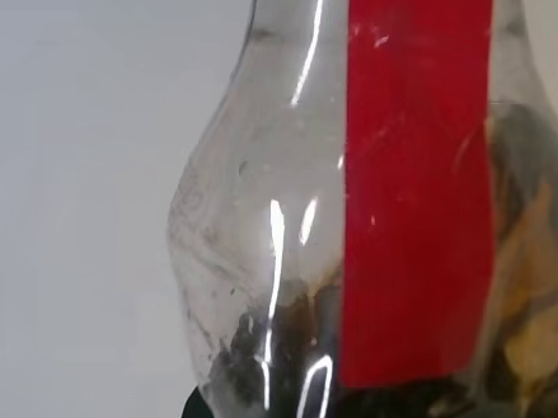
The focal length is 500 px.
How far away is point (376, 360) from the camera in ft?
0.261

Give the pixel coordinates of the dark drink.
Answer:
(422, 416)

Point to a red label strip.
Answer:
(422,155)

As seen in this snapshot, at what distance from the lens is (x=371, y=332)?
3.69 inches

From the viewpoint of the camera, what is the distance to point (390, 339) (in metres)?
0.090

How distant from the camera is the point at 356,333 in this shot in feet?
0.303
